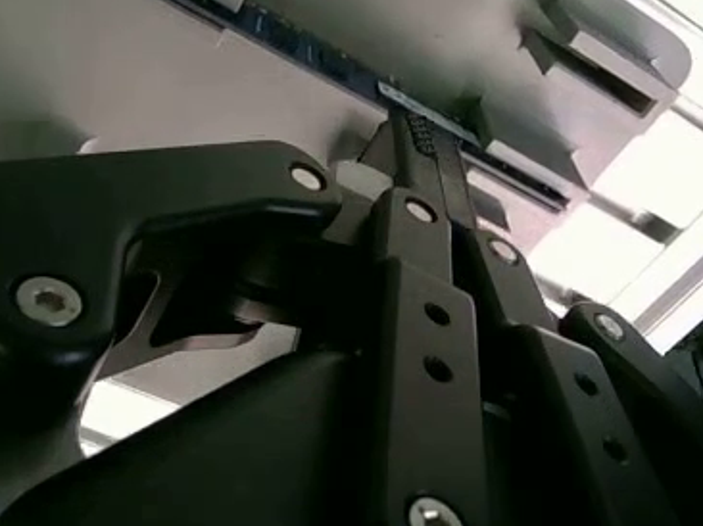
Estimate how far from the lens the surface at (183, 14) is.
The camera is 18.2 cm from the surface at (183, 14).
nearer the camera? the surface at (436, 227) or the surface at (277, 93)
The closer one is the surface at (436, 227).
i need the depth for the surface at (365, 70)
The camera is 21.2 cm from the surface at (365, 70).
